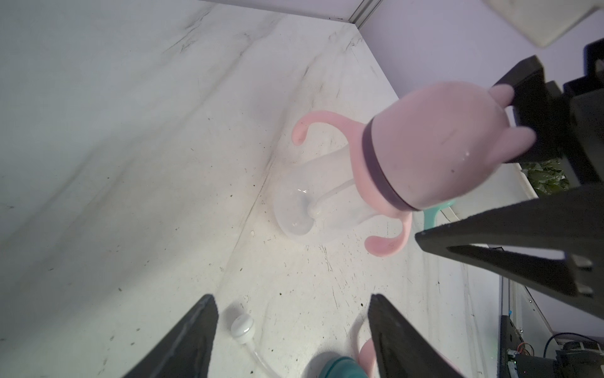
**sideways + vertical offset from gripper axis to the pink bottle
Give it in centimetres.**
Shift 7 cm to the right and 5 cm up.

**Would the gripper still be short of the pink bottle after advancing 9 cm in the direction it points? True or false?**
false

